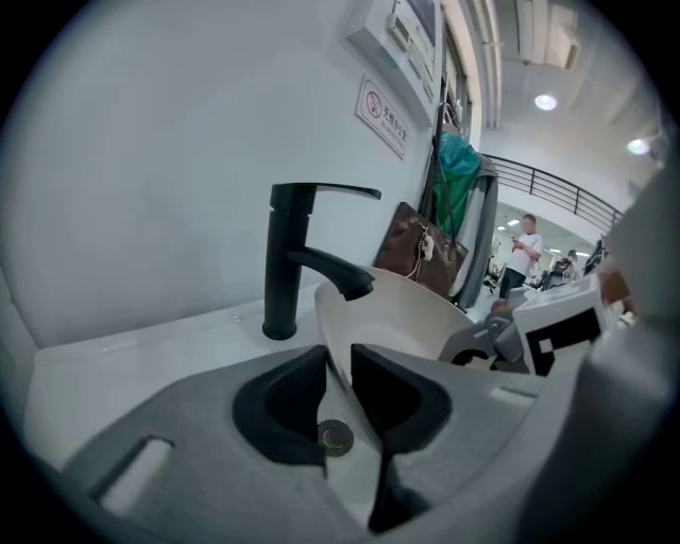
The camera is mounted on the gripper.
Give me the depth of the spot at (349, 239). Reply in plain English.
I'd estimate 38.7 cm.
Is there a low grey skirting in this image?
No.
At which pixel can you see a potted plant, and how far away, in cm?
I can't spot any potted plant.
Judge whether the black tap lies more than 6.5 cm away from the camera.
Yes.
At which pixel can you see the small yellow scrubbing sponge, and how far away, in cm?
I can't tell, because I don't see any small yellow scrubbing sponge.
